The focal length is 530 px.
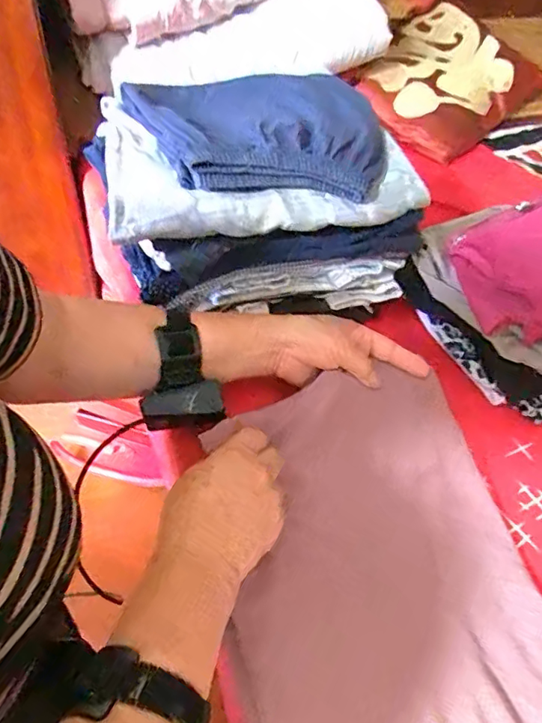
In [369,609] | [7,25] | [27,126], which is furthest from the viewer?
[27,126]

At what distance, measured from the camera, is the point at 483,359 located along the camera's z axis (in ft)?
1.834

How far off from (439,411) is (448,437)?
0.084 feet

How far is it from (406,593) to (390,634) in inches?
1.28

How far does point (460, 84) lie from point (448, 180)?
20.1cm

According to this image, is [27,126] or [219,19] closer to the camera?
[27,126]

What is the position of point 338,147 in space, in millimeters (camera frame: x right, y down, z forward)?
(62, -198, 487)

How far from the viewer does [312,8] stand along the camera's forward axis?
2.659ft

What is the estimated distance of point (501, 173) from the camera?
3.040 feet

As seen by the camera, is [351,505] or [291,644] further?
[351,505]

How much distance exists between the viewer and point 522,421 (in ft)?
1.740

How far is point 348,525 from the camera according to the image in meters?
0.430

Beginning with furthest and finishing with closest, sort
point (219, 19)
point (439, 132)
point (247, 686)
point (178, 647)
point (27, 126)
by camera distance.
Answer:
point (439, 132), point (219, 19), point (27, 126), point (247, 686), point (178, 647)

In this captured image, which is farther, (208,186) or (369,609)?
(208,186)

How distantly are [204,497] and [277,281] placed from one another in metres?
0.245

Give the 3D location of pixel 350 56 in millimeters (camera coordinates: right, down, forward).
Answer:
(131, -502, 865)

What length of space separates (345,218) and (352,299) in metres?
0.120

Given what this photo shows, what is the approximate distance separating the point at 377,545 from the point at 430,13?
1.046 m

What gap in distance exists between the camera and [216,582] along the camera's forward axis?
0.322 metres

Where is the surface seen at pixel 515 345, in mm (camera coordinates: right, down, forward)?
(227, -15, 488)

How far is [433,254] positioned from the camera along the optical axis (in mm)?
557

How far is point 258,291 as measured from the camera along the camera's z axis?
0.529 metres

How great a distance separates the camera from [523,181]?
90.6cm
